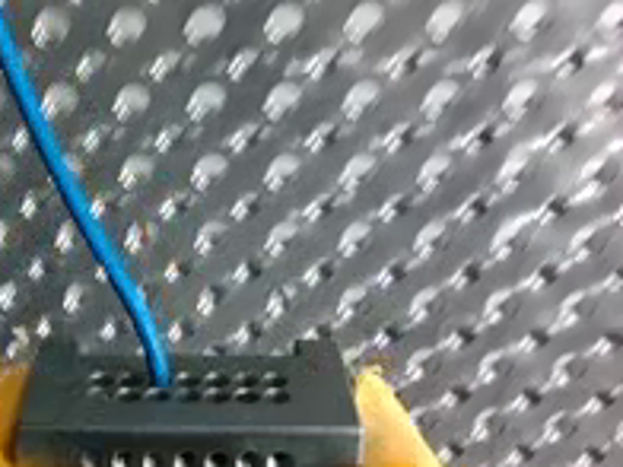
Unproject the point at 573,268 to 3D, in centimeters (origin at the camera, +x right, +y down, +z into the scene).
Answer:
(7.0, 1.0, 27.3)

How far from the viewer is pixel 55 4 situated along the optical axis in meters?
0.24

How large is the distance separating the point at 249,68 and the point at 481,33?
0.189 ft

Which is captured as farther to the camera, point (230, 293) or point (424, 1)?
point (230, 293)

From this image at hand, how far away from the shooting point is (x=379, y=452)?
0.13 meters

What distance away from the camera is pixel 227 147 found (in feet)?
0.84

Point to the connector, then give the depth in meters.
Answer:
[189, 408], 0.122 meters

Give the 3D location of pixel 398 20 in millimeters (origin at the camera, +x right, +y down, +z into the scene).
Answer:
(21, -52, 245)

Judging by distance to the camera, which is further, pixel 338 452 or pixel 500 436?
pixel 500 436

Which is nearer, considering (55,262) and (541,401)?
(55,262)

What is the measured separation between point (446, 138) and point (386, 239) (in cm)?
3.2

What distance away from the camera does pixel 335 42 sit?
24.7 centimetres

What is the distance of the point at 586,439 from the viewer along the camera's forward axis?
0.29 meters

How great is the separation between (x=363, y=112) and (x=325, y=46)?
2.0 centimetres

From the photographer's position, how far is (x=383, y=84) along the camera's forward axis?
252 millimetres

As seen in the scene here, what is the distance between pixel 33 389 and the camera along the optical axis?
12.4cm

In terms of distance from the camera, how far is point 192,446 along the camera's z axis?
0.12 metres

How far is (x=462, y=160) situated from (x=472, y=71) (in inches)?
0.92
